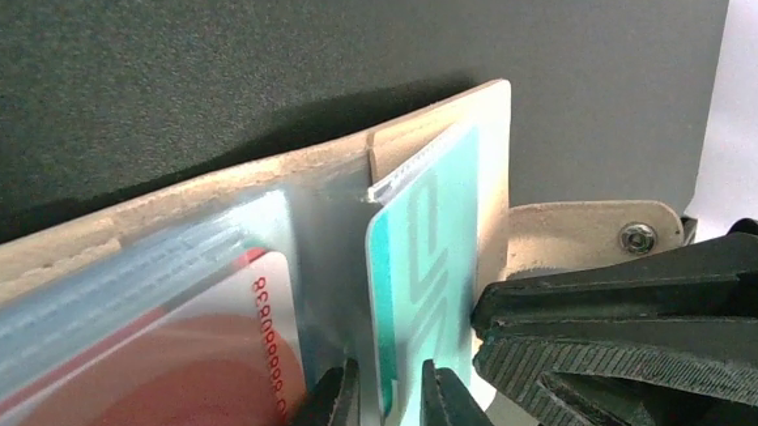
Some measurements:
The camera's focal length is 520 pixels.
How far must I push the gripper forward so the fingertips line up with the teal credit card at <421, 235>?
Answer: 0.5 in
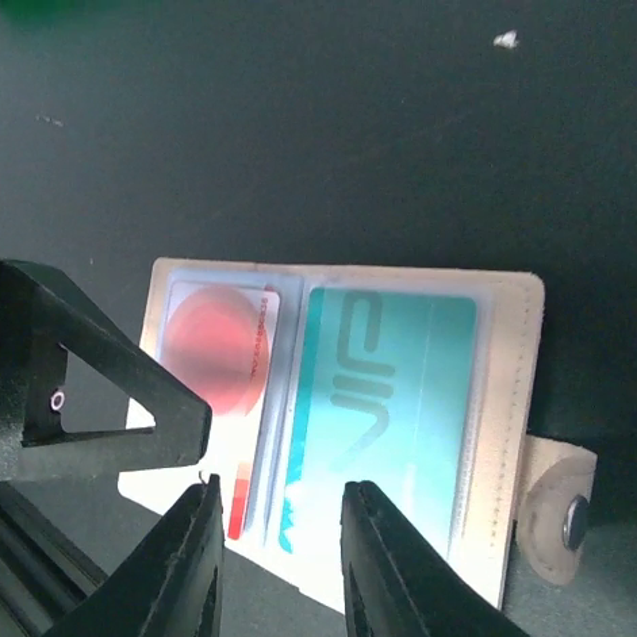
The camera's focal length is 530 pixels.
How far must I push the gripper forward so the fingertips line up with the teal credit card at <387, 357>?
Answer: 2.5 in
